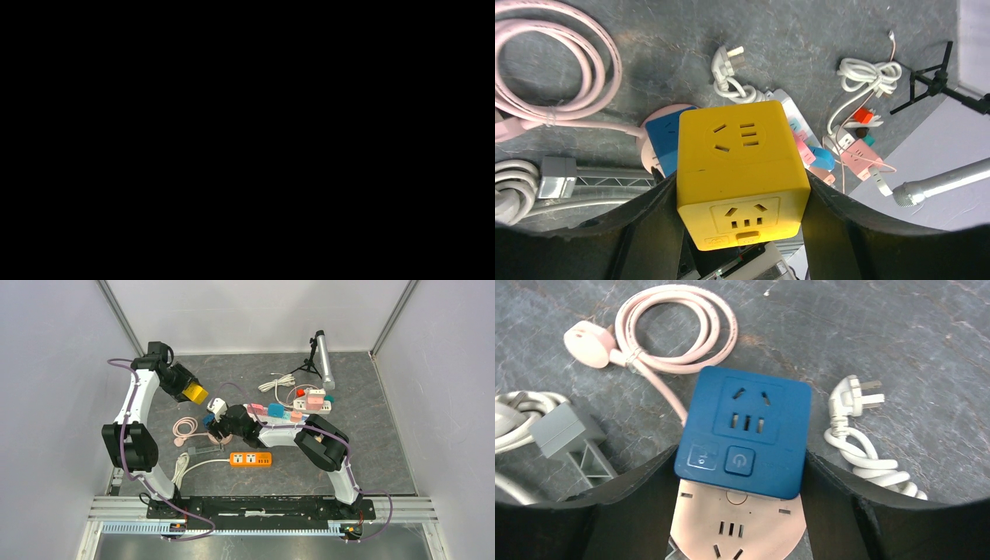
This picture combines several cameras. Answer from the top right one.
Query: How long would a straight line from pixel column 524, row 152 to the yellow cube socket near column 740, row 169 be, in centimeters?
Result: approx 26.3 centimeters
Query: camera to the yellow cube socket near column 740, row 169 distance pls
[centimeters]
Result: Approximately 11.7 centimeters.
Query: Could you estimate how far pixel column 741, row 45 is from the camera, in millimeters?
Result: It's about 301 millimeters away.
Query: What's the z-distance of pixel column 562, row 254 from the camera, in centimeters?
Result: Roughly 4.7 centimeters.
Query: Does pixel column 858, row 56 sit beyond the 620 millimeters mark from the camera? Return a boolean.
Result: False
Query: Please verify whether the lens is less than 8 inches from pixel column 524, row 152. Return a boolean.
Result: False
